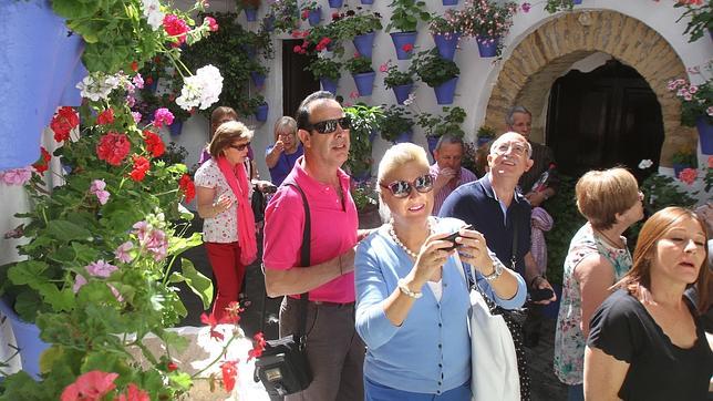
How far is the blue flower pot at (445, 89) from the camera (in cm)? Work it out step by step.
Edge pixels: (448, 79), (448, 105)
Actual span ~ 24.3 cm
Span in pixels = 105 - 79 = 26 px
Focal length ~ 680 px
Distance from the camera = focal length * actual span / span in pixels = 680 * 24.3 / 26 = 635.5 cm
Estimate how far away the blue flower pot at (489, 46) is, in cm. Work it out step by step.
Edge pixels: (477, 47), (499, 47)
Actual span ~ 19.3 cm
Span in pixels = 499 - 477 = 22 px
Distance from the camera = focal length * actual span / span in pixels = 680 * 19.3 / 22 = 596.5 cm
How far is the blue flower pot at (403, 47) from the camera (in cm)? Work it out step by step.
Edge pixels: (403, 31), (403, 59)
Actual span ~ 28.3 cm
Span in pixels = 59 - 31 = 28 px
Distance from the camera = focal length * actual span / span in pixels = 680 * 28.3 / 28 = 687.3 cm
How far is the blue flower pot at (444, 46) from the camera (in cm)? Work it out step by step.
Edge pixels: (448, 33), (448, 59)
Actual span ~ 24.5 cm
Span in pixels = 59 - 33 = 26 px
Distance from the camera = focal length * actual span / span in pixels = 680 * 24.5 / 26 = 640.8 cm
